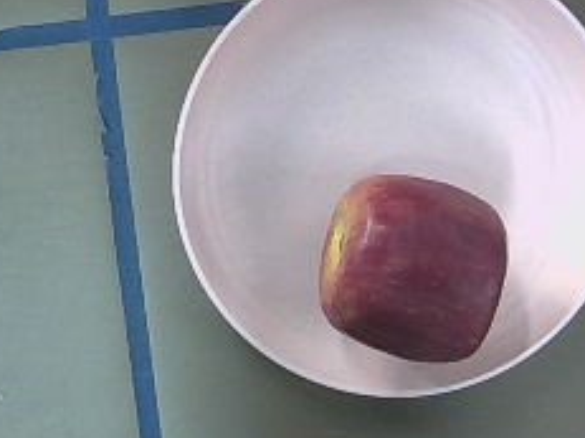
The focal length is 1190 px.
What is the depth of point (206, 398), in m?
0.543
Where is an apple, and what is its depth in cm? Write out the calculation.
Location: (416, 249)
Edge pixels: (326, 246), (500, 289)
Size in the image = sqrt((500 - 326)^2 + (289 - 246)^2) = 179 px
Physical size: about 7.1 cm
Distance = focal length * physical size / size in the image = 1190 * 7.1 / 179 = 47.2 cm
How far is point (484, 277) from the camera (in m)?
0.462
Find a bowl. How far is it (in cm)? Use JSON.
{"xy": [421, 59], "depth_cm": 51.8}
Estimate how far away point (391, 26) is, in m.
0.514
